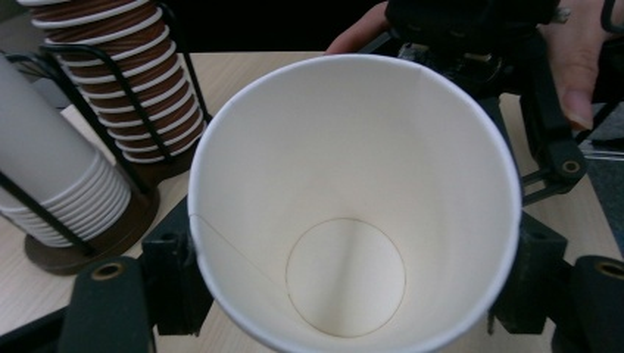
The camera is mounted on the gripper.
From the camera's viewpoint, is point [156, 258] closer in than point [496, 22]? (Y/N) Y.
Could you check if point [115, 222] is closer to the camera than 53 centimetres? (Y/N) Y.
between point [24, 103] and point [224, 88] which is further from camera point [224, 88]
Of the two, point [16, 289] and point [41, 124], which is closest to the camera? point [41, 124]
